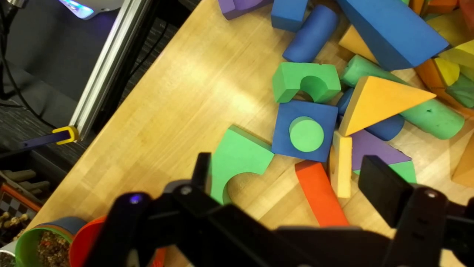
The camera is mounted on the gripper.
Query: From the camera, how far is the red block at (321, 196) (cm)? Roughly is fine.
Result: About 38 cm.
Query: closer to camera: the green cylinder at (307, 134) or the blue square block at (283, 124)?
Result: That would be the green cylinder.
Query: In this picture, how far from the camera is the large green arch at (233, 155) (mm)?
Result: Roughly 384 mm from the viewpoint.
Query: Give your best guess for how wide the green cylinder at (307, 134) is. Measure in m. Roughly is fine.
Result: 0.04 m
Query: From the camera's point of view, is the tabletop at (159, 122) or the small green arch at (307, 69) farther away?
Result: The tabletop is the more distant one.
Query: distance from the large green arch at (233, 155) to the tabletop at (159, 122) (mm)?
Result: 138 mm
